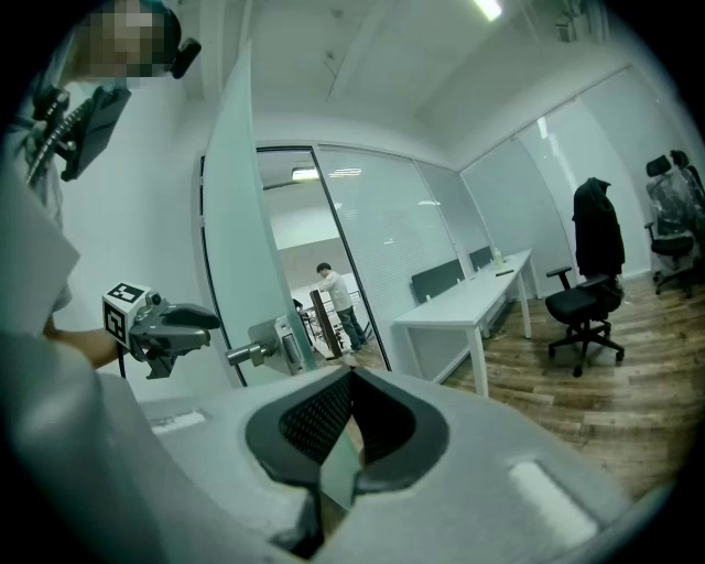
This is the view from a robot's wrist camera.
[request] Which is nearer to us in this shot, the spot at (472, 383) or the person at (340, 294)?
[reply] the spot at (472, 383)
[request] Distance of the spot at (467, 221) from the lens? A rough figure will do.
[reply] roughly 6 ft
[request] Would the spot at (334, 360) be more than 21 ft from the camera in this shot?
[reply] no
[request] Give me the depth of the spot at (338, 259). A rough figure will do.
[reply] roughly 11 ft
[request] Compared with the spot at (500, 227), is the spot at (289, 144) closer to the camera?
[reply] yes
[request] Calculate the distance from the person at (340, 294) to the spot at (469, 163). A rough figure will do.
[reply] roughly 10 ft
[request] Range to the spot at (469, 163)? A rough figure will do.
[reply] roughly 7 ft
